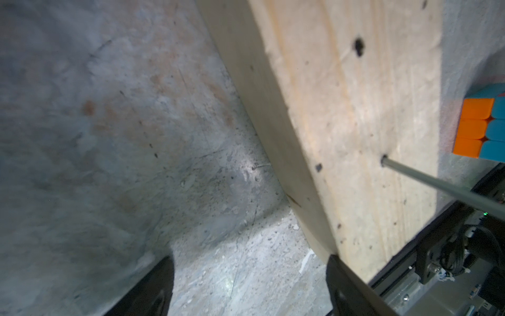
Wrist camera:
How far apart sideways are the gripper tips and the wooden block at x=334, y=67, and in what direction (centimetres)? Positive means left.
-2.8
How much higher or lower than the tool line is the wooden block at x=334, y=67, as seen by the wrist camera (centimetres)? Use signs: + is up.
8.8
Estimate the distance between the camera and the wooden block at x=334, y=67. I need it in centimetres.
5.7
